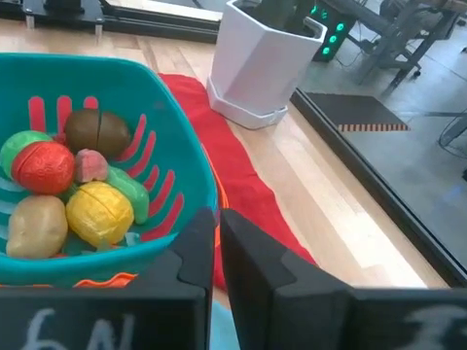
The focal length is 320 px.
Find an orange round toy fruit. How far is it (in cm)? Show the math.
Position in the image: (43, 165)
Edge pixels: (43, 141), (43, 193)
Apparent size = 193 - 141 = 52 px
Actual size ~ 4.1 cm
Depth = focal length * actual size / apparent size = 320 * 4.1 / 52 = 25.2 cm
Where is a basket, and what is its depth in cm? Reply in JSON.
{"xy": [18, 91], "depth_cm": 29.6}
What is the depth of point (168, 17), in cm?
63.9
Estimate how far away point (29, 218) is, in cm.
23.3
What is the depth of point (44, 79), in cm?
30.3
